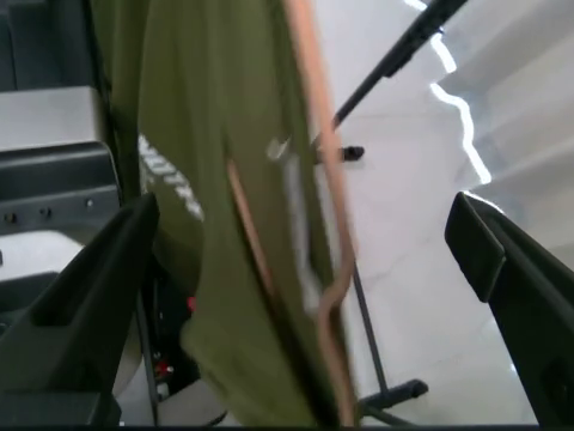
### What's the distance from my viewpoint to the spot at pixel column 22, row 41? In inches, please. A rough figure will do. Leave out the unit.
12

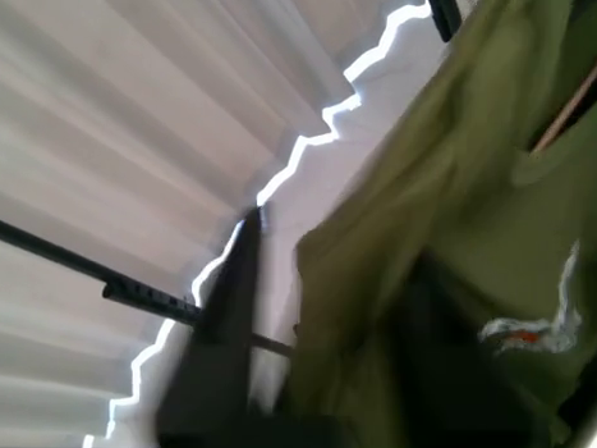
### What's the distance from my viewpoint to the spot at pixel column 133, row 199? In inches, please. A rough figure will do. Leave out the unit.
50

